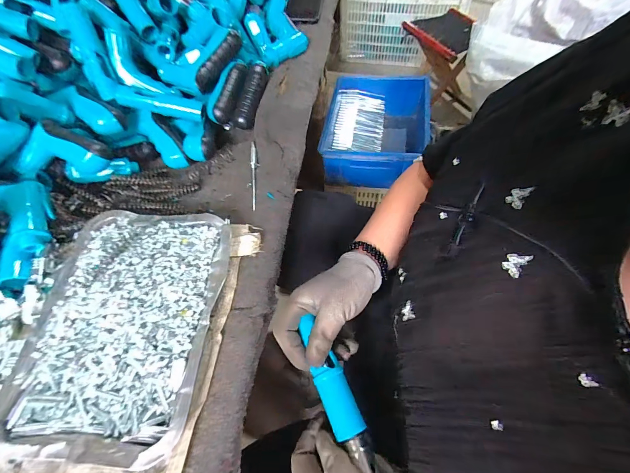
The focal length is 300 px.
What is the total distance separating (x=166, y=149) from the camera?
0.450 meters

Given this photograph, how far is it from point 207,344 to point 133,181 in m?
0.252

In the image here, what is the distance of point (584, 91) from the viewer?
20.8 cm

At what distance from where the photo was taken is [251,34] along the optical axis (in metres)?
0.551

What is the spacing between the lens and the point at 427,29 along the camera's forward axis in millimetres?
1251

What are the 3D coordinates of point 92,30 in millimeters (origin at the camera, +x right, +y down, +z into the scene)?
(-315, -292, 426)

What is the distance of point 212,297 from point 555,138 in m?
0.336

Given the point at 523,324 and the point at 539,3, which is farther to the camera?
the point at 539,3

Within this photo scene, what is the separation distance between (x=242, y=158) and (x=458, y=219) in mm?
332

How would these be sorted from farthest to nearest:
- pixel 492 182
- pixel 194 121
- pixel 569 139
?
pixel 194 121
pixel 492 182
pixel 569 139

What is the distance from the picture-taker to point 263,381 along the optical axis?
0.799 metres

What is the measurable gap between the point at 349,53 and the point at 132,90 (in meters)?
1.502

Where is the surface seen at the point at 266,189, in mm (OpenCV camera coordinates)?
(-69, -66, 427)

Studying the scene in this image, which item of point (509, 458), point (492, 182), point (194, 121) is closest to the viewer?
point (509, 458)

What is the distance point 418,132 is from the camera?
898 mm

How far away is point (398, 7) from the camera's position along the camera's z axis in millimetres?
1466

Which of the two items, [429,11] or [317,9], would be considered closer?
[317,9]

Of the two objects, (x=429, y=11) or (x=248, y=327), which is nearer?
(x=248, y=327)

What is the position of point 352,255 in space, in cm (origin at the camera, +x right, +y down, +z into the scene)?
(4.4, 2.2, 35.0)

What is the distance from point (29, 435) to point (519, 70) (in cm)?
94.1

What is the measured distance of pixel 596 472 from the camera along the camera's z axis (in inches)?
6.41

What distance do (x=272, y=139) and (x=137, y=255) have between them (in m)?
0.254

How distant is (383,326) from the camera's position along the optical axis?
16.01 inches
